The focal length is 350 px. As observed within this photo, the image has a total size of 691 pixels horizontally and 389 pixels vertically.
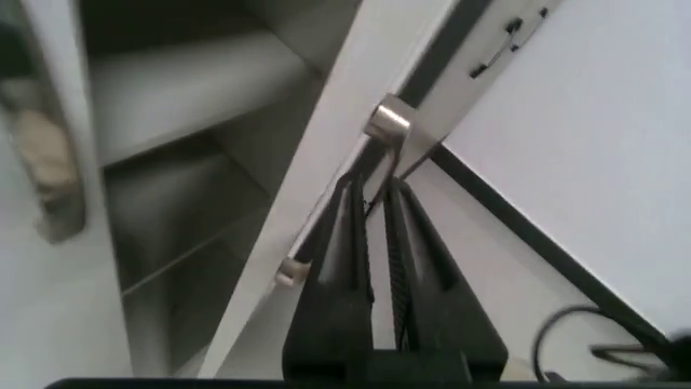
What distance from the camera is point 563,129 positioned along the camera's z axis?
1137 mm

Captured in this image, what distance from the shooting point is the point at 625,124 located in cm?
99.7

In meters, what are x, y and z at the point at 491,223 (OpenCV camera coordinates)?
(0.569, 0.095, 1.346)

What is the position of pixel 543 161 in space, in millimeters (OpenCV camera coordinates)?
(665, -121, 1165)

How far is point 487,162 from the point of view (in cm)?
134.9

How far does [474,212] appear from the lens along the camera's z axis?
137.2cm

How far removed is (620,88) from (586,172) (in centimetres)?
26.0

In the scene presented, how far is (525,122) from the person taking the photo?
3.932 feet

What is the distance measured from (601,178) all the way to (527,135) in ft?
0.857

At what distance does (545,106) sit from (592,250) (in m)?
0.466

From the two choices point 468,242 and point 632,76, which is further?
point 468,242

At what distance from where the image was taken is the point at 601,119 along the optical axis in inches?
41.48

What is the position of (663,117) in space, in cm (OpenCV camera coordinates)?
(85.7, -21.5, 93.4)

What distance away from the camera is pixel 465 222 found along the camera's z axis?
1319 mm

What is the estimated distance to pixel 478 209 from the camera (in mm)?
1395

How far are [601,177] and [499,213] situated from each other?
0.383 metres

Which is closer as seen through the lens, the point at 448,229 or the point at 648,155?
the point at 648,155

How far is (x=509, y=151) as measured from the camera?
1281 mm

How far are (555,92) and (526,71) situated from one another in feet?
0.364

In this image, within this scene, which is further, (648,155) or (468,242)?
(468,242)

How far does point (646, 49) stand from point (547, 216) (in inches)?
22.74
